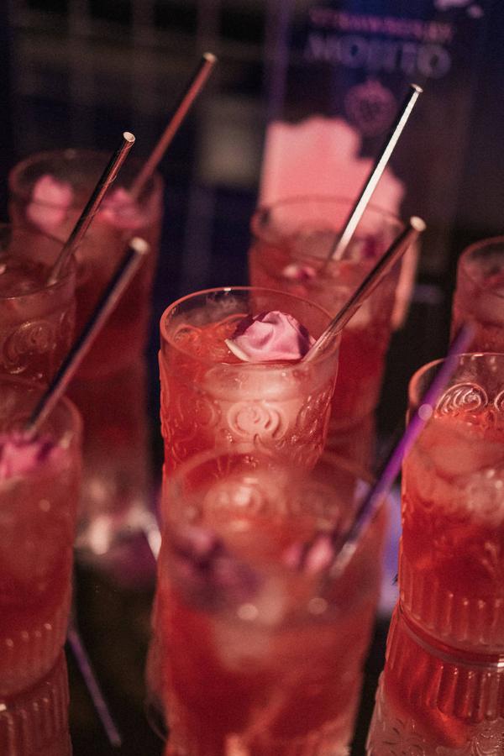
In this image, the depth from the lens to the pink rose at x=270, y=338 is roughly 0.650m.
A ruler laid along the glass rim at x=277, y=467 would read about 0.082m.
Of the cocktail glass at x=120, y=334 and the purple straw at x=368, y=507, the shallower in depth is the purple straw.
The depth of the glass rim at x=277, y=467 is 0.591m.
